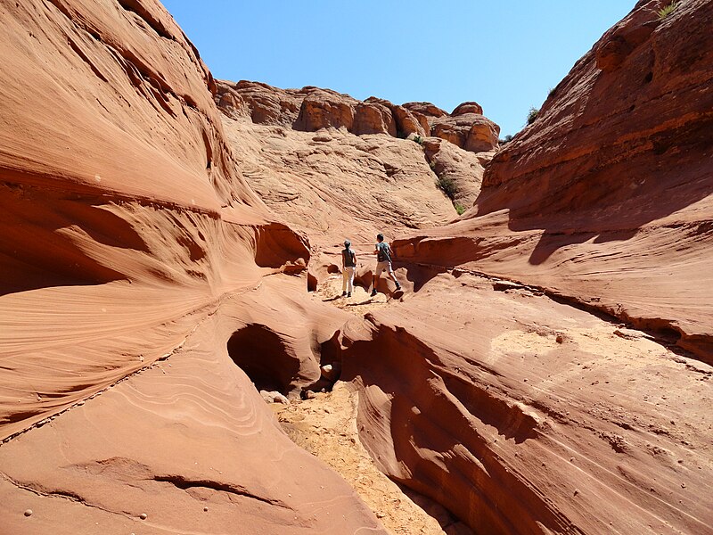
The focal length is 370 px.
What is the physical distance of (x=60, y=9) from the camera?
3.15 metres

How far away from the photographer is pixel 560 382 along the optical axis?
2.77 meters

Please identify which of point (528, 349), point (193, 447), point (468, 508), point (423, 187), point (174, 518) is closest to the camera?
point (174, 518)

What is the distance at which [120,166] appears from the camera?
9.97 ft

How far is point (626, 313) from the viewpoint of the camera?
3291mm

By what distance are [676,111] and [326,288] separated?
7725 mm

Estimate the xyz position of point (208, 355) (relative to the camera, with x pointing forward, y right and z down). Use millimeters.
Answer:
(3340, -1328, 790)

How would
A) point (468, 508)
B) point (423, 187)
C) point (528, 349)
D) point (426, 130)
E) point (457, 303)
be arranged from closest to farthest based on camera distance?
point (468, 508) → point (528, 349) → point (457, 303) → point (423, 187) → point (426, 130)

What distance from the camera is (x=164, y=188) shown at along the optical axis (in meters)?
3.59

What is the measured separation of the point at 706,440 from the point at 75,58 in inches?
204

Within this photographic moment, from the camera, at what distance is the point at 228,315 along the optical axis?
14.6 ft

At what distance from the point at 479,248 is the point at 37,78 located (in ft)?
19.8

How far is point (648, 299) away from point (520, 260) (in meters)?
2.20

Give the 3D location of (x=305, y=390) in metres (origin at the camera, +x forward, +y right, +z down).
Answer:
(4.86, -0.67, 1.60)

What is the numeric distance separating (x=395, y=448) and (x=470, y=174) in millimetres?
22486

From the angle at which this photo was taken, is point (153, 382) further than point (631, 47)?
No

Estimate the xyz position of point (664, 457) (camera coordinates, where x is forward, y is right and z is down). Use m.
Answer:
(2.04, 1.69, 1.05)

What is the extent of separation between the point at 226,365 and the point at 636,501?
3113mm

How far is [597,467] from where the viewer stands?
2.21m

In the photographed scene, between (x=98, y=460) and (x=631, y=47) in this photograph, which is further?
(x=631, y=47)

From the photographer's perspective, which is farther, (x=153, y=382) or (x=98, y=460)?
(x=153, y=382)

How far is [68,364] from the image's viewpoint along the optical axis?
7.30 ft

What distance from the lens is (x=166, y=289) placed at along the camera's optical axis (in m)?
3.43
